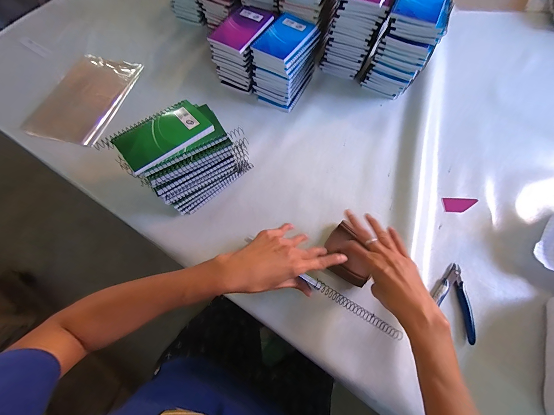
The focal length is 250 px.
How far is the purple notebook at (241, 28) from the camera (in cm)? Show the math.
Endpoints: (208, 40), (274, 15)
Actual span ≈ 14.8 cm
Span in pixels = sqrt((274 - 208)^2 + (40 - 15)^2) = 71 px
Distance from the camera = focal length * actual span / span in pixels = 250 * 14.8 / 71 = 52.1 cm
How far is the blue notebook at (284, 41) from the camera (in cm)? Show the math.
Endpoints: (251, 48), (316, 27)
Actual span ≈ 14.1 cm
Span in pixels = sqrt((316 - 251)^2 + (48 - 27)^2) = 68 px
Distance from the camera = focal length * actual span / span in pixels = 250 * 14.1 / 68 = 51.8 cm
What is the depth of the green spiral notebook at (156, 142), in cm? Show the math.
Endpoints: (123, 159), (203, 114)
Actual span ≈ 13.6 cm
Span in pixels = sqrt((203 - 123)^2 + (159 - 114)^2) = 92 px
Distance from the camera = focal length * actual span / span in pixels = 250 * 13.6 / 92 = 37.0 cm
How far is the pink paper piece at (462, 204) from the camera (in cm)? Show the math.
Endpoints: (441, 200), (477, 201)
Actual span ≈ 6.9 cm
Span in pixels = sqrt((477 - 441)^2 + (201 - 200)^2) = 36 px
Distance from the camera = focal length * actual span / span in pixels = 250 * 6.9 / 36 = 47.9 cm
